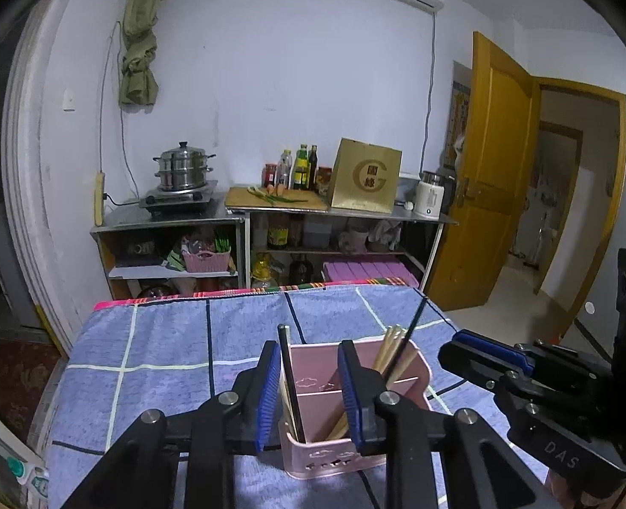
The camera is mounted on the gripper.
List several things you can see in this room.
Table, chopsticks, pot, bottles, cardboard box, kettle, door

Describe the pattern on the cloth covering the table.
The blue cloth has a checked pattern of crossing white and dark lines.

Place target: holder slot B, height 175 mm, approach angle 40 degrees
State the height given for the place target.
175 mm

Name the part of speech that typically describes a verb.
An adverb

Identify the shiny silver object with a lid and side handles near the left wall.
It is a metal cooking pot.

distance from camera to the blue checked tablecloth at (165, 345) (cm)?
37.7

